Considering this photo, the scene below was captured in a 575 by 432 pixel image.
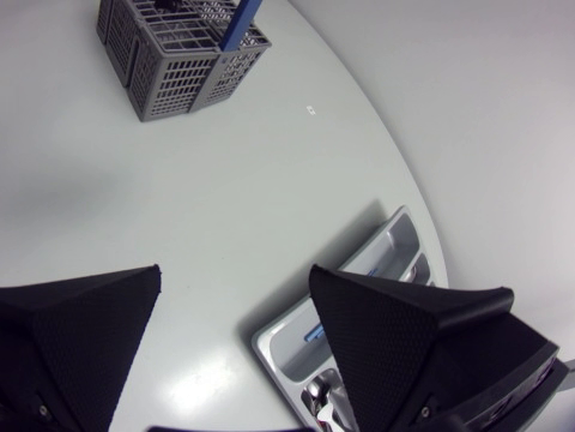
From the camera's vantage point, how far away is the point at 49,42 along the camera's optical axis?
215 millimetres

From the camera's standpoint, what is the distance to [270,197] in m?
0.363

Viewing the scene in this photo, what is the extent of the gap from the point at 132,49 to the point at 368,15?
0.599 metres

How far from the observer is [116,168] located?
0.251 metres

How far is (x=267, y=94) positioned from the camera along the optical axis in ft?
1.395

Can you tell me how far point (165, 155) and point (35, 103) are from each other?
0.189 m

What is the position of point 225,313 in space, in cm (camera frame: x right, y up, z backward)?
(-6.5, -10.9, -28.2)

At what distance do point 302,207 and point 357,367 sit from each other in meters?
0.323

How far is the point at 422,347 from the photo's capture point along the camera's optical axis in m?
0.049

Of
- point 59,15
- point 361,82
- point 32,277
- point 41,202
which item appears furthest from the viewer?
point 361,82

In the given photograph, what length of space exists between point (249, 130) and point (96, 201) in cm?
23.3

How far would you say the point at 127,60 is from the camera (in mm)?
239

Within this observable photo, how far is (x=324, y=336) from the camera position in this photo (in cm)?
34.3

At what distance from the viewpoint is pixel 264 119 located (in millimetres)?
402

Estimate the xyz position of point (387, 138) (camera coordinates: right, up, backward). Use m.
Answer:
(0.257, 0.187, -0.634)

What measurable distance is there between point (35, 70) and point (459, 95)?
79.9 centimetres

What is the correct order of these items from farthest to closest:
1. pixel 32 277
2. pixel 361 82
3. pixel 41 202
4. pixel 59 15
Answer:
pixel 361 82
pixel 59 15
pixel 41 202
pixel 32 277

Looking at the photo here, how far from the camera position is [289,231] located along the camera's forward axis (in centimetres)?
36.6

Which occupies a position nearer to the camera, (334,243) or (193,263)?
(193,263)

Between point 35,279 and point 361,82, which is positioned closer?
point 35,279

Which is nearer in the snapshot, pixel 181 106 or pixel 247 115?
pixel 181 106

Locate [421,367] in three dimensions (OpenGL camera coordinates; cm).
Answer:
(3.1, -3.3, -4.9)

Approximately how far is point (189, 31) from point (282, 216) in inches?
10.00
